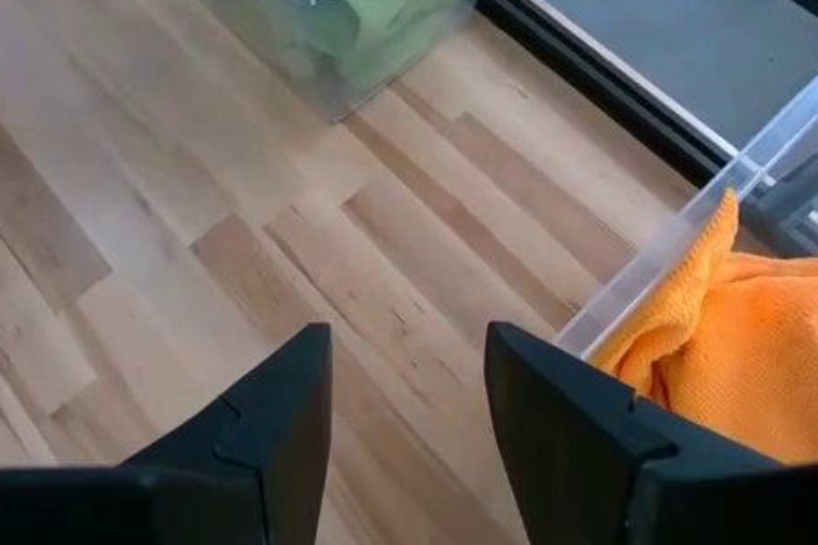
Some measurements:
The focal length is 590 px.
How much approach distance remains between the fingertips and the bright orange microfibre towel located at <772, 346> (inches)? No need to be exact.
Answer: 3 in from the fingertips.
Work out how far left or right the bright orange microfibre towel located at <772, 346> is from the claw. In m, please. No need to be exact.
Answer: That's 0.14 m to the right.
